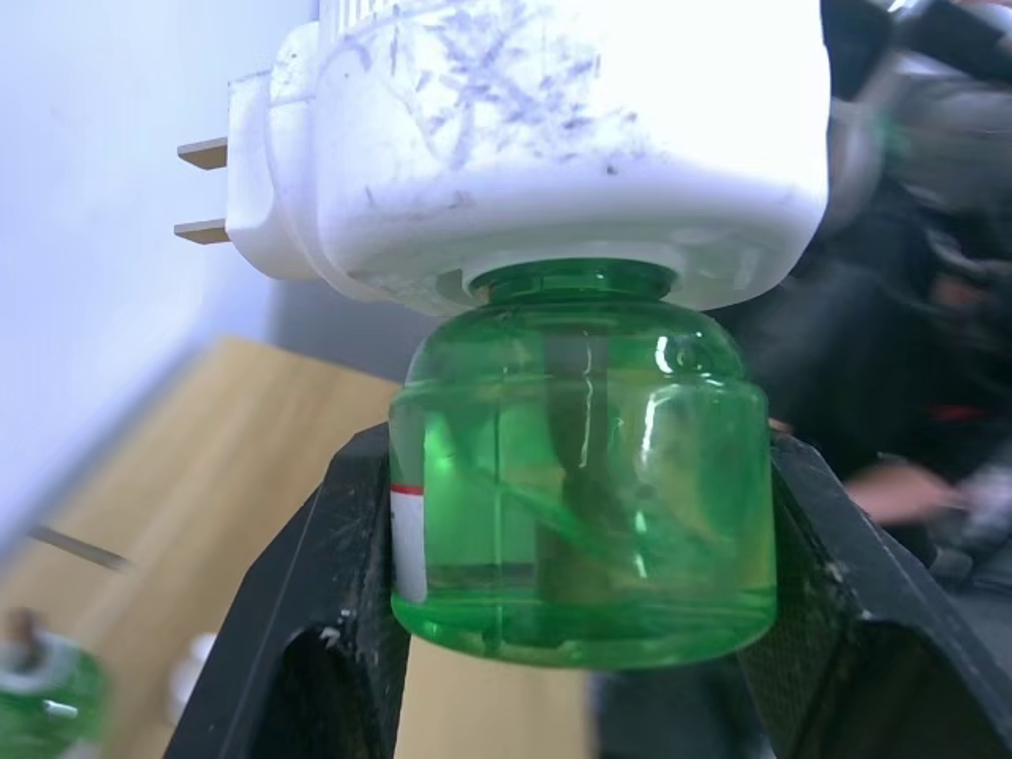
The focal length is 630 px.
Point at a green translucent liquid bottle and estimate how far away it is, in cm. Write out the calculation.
Location: (581, 506)
Edges: (574, 260), (586, 666)
Size in the image = √((586 − 574)² + (666 − 260)²) = 406 px
Real size ≈ 4.0 cm
Depth = focal length × real size / size in the image = 630 × 4.0 / 406 = 6.2 cm
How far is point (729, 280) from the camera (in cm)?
7.5
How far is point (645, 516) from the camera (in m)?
0.06
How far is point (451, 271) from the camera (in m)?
0.07
